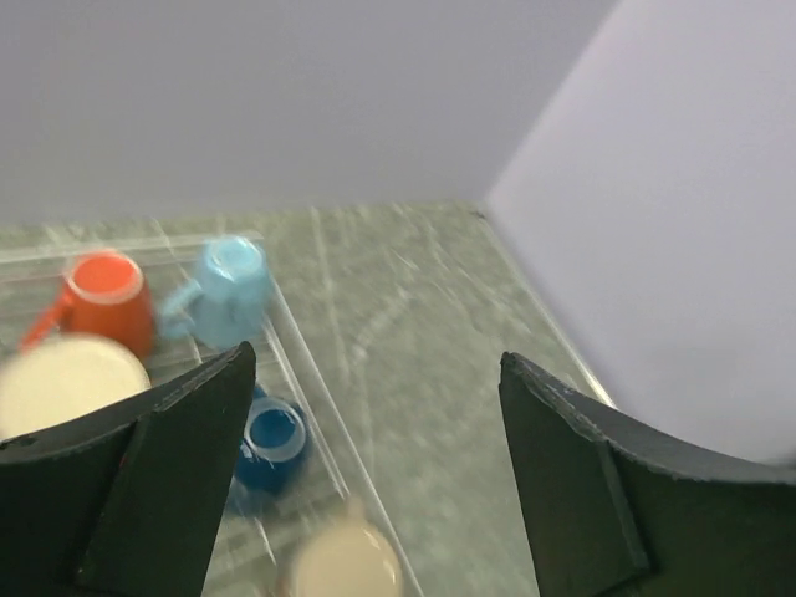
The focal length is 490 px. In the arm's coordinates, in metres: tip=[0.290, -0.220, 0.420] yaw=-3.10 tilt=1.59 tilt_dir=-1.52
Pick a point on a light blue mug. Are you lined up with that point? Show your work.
Light blue mug: pixel (219, 307)
Where the gripper would land, going straight down: (209, 591)
Error right in the image ≈ -0.062 m (measured in the arm's xy plane; from this camera angle, the point appears right of the landing spot)
Error up in the image ≈ 0.222 m
Image right, in the arm's axes = (cos(yaw), sin(yaw)) = (cos(-3.10), sin(-3.10)) = (-0.999, -0.042)
Image up, in the arm's axes = (-sin(yaw), cos(yaw)) = (0.042, -0.999)
Move = error right * image right + error up * image up = -0.062 * (-0.999, -0.042) + 0.222 * (0.042, -0.999) = (0.071, -0.219) m
Target = tip + move = (0.290, -0.220) + (0.071, -0.219) = (0.361, -0.439) m
Distance to move = sqrt(0.071^2 + (-0.219)^2) = 0.230 m
Lined up (within 0.02 m)? 0.230 >= 0.02, so no
